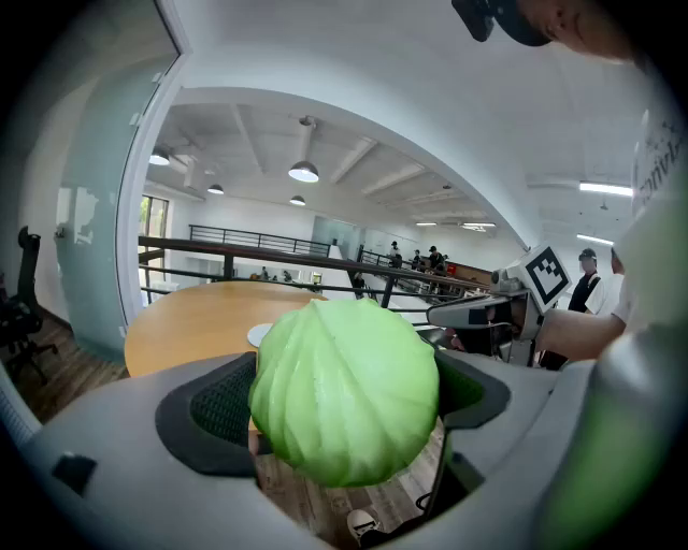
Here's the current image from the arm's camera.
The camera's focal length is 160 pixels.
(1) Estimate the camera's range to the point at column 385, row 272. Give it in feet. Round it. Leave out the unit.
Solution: 5
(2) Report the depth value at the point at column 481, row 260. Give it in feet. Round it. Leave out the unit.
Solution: 17
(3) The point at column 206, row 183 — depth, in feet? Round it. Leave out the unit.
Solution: 14
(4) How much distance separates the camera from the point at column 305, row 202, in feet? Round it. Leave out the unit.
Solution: 21
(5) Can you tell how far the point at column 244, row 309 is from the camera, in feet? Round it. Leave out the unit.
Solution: 2
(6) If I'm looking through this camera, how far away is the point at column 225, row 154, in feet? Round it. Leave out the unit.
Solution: 12
